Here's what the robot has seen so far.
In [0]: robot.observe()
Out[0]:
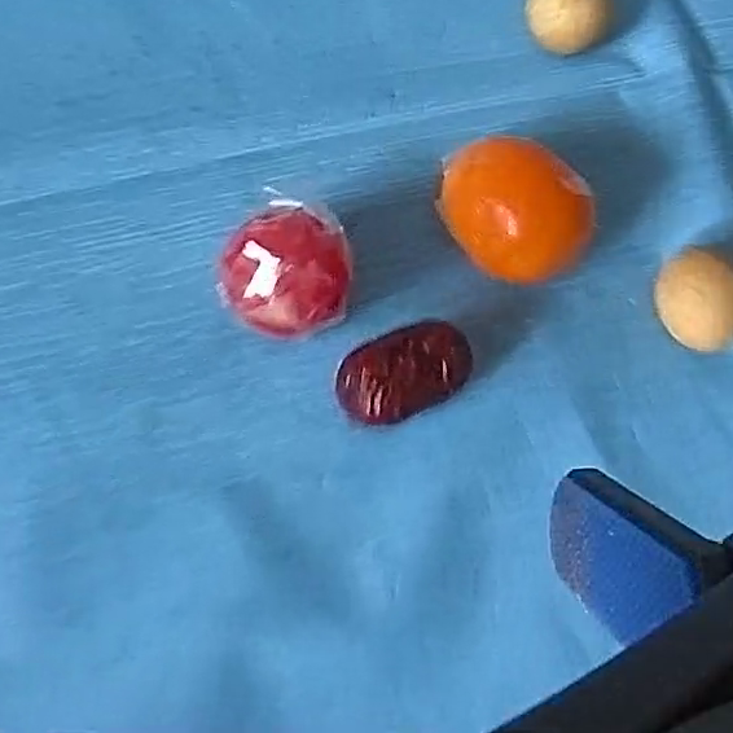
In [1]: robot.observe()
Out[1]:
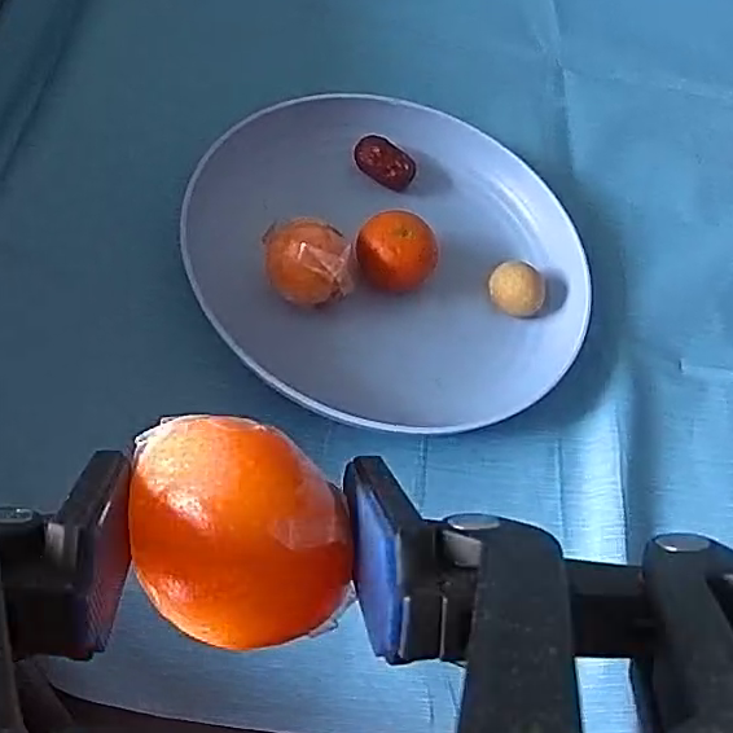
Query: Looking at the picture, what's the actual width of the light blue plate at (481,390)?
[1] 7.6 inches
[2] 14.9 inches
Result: [1] 7.6 inches
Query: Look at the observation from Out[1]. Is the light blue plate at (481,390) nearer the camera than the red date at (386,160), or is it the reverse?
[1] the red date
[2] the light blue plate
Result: [2] the light blue plate
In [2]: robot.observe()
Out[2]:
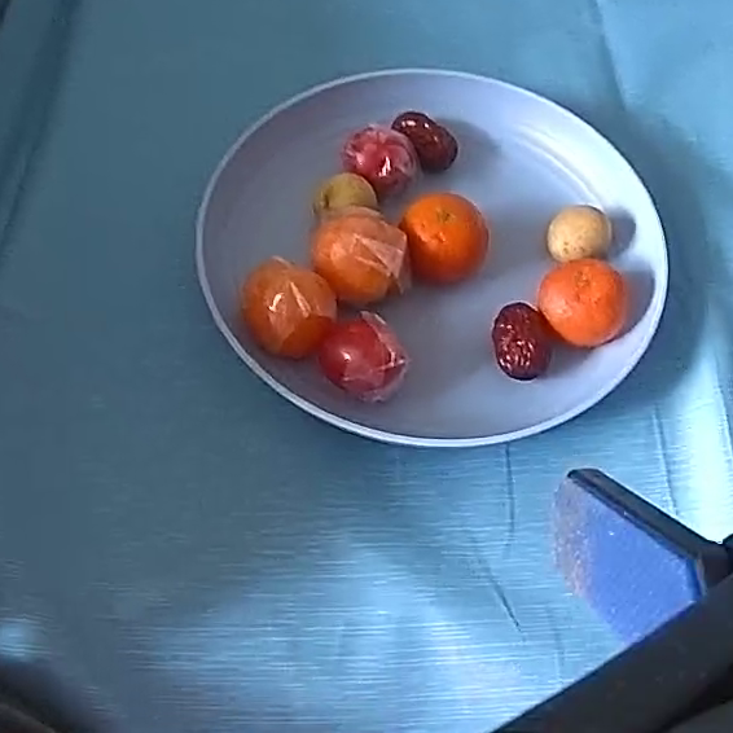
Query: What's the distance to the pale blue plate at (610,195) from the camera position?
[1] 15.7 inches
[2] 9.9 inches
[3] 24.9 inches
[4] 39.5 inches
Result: [1] 15.7 inches
